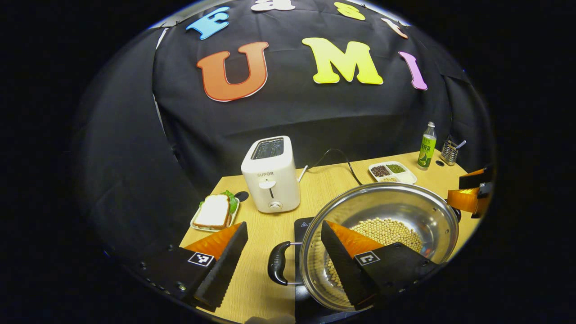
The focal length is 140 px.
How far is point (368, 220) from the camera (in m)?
0.233
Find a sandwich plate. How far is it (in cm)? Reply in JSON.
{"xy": [203, 228], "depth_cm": 29.4}
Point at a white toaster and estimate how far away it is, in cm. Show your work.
Location: (268, 170)
Edge pixels: (245, 180), (295, 171)
Apparent size = √((295 − 245)² + (180 − 171)²) = 51 px
Real size ≈ 11.1 cm
Distance from the camera = focal length × real size / apparent size = 140 × 11.1 / 51 = 30.5 cm
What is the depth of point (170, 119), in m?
0.473
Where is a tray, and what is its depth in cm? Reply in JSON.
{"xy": [405, 177], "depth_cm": 36.3}
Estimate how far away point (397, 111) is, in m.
0.506
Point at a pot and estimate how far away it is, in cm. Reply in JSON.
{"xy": [405, 203], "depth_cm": 20.6}
